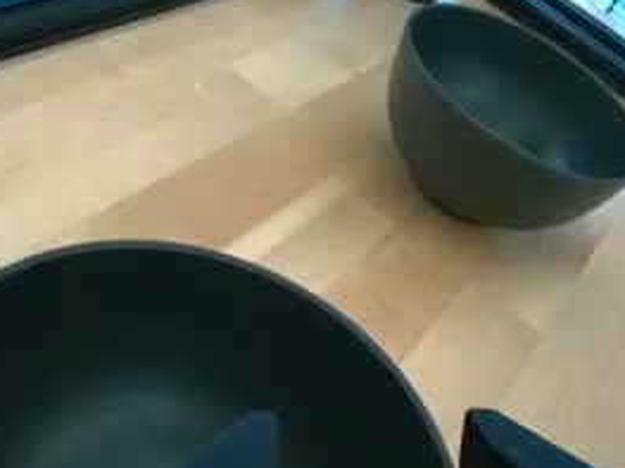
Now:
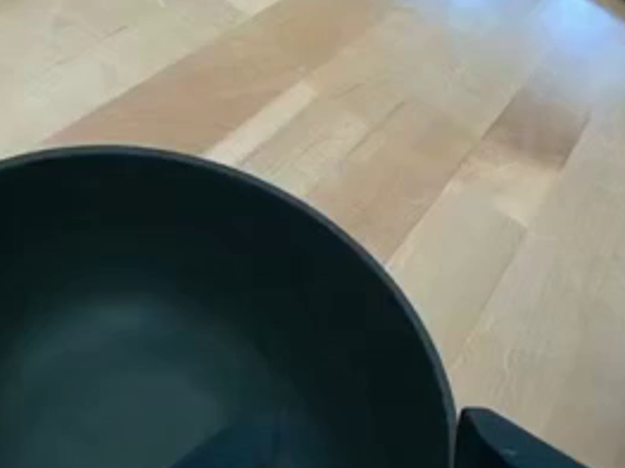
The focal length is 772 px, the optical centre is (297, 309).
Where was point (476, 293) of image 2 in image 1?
[489, 394]
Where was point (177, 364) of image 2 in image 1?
[196, 451]
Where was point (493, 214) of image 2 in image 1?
[508, 317]
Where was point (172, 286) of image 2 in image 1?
[198, 375]
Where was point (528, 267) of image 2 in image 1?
[541, 371]
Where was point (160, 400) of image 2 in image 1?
out of view
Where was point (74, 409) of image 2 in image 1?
out of view
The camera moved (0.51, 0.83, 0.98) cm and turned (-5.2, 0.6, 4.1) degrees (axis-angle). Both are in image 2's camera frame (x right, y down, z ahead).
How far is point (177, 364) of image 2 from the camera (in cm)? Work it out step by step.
Match in image 1: (196, 451)
Lens distortion: small
Corrected for the turn = (196, 451) rotated by (5.2, -0.6, -4.1) degrees = (197, 387)
Disparity in y = 387 − 364 = 23 px
Pixels from centre = 387 − 309 = 78 px
Depth = (focal length × move down − pixels from centre × move ahead) / disparity = (772 × 0.83 − 78 × 0.98) / 23 = (640.76 − 76.44) / 23 = 564.32 / 23 = 24.5 cm
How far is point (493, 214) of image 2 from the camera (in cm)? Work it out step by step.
Match in image 1: (508, 317)
Lens distortion: small
Corrected for the turn = (508, 317) rotated by (5.2, -0.6, -4.1) degrees = (498, 232)
Disparity in y = 232 − 214 = 18 px
Pixels from centre = 232 − 309 = -77 px
Depth = (focal length × move down − pixels from centre × move ahead) / disparity = (772 × 0.83 − (-77) × 0.98) / 18 = (640.76 − (-75.46)) / 18 = 716.22 / 18 = 39.8 cm
